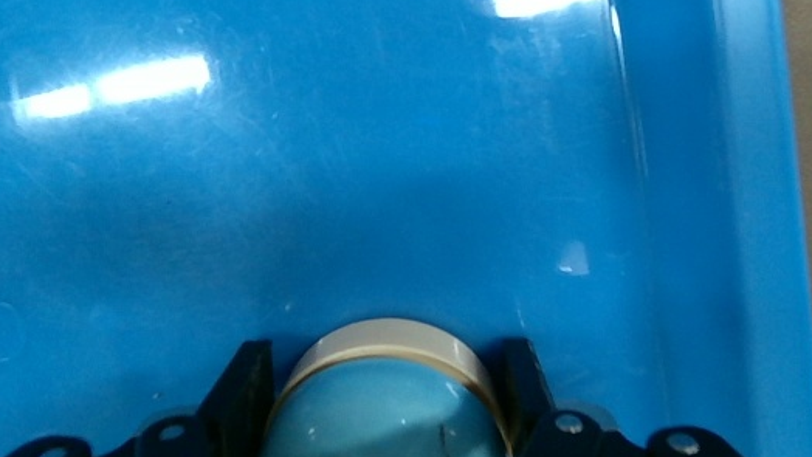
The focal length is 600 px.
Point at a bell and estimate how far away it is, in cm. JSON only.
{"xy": [391, 406], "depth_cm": 12.5}
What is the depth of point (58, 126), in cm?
15.2
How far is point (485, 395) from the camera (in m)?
0.133
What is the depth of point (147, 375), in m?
0.156
